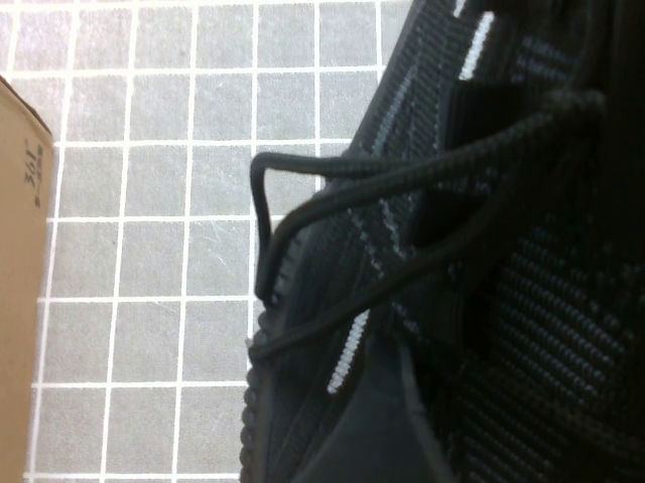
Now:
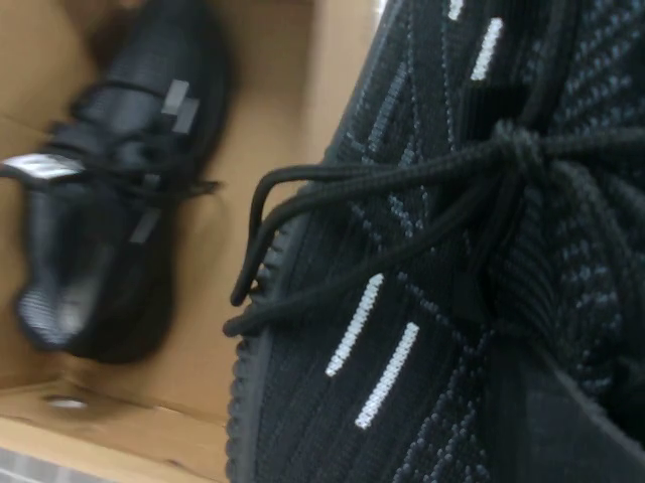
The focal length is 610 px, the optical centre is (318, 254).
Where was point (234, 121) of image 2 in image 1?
out of view
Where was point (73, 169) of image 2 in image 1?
out of view
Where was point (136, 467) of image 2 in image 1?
out of view
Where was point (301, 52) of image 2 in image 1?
out of view
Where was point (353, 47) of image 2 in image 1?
out of view
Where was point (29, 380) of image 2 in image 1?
out of view
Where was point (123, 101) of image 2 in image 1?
out of view
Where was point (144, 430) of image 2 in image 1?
out of view
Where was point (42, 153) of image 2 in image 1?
out of view
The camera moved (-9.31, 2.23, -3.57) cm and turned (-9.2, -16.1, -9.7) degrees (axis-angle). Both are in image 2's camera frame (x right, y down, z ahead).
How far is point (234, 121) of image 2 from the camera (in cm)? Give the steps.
Match in image 1: out of view, so can't triangulate
Depth ≈ 44.3 cm
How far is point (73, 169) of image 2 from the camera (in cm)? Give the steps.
Match in image 1: out of view, so can't triangulate
Depth ≈ 35.7 cm
